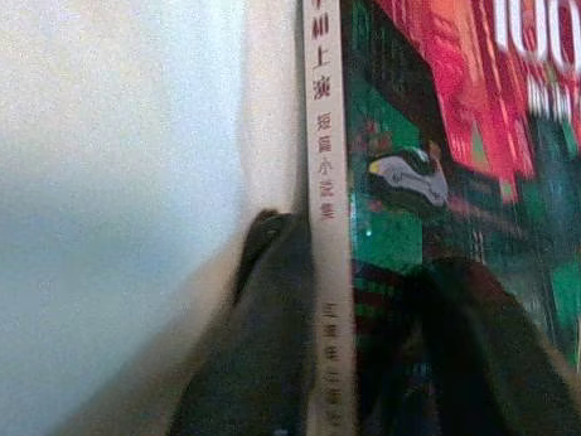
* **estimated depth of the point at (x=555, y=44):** 139mm
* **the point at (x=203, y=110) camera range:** 92mm
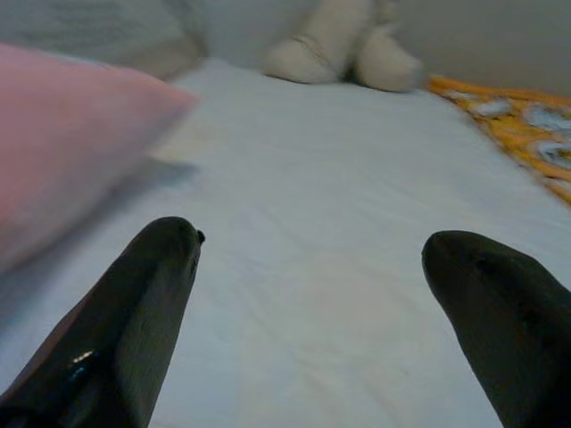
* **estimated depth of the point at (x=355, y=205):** 431mm
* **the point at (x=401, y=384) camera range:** 231mm
